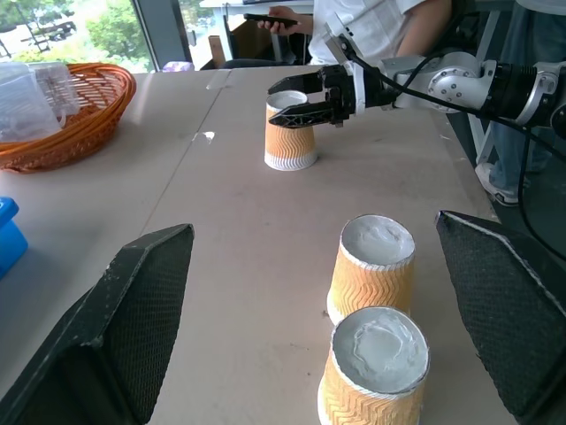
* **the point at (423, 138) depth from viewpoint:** 18.8 in.
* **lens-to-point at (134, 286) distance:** 2.6 in.
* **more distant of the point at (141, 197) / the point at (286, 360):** The point at (141, 197).
